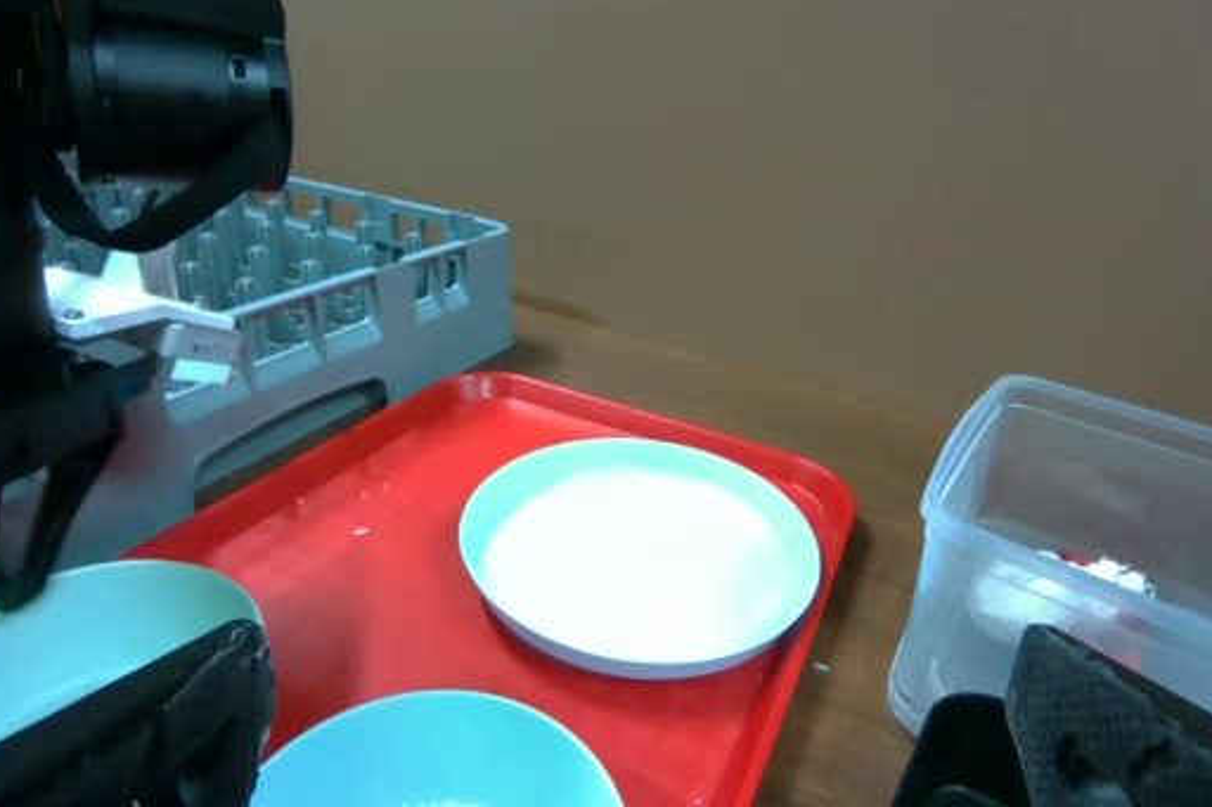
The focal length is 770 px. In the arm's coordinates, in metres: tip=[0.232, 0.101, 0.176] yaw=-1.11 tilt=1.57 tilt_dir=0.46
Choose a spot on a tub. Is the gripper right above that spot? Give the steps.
Tub: at (1172, 524)
Spot straight below the gripper: below the picture
Gap right in the picture ≈ 0.289 m
Gap up in the picture ≈ 0.258 m
Picture right, in the arm's axes = (cos(yaw), sin(yaw)) = (cos(-1.11), sin(-1.11)) = (0.445, -0.896)
Picture up, in the arm's axes = (-sin(yaw), cos(yaw)) = (0.896, 0.445)
Move = gap right × picture right + gap up × picture up = 0.289 × (0.445, -0.896) + 0.258 × (0.896, 0.445) = (0.360, -0.144) m
Goal = tip + move = (0.232, 0.101) + (0.360, -0.144) = (0.592, -0.043) m
Length of the move = √(0.360² + (-0.144)²) = 0.388 m
Lined up (within 0.02 m)? 0.388 ≥ 0.02, so no
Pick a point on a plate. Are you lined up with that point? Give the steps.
Plate: at (637, 545)
Spot straight below the gripper: below the picture
Gap right in the picture ≈ 0.015 m
Gap up in the picture ≈ 0.269 m
Picture right, in the arm's axes = (cos(yaw), sin(yaw)) = (cos(-1.11), sin(-1.11)) = (0.445, -0.896)
Picture up, in the arm's axes = (-sin(yaw), cos(yaw)) = (0.896, 0.445)
Move = gap right × picture right + gap up × picture up = 0.015 × (0.445, -0.896) + 0.269 × (0.896, 0.445) = (0.248, 0.106) m
Goal = tip + move = (0.232, 0.101) + (0.248, 0.106) = (0.480, 0.207) m
Length of the move = √(0.248² + 0.106²) = 0.270 m
Lined up (within 0.02 m)? 0.270 ≥ 0.02, so no
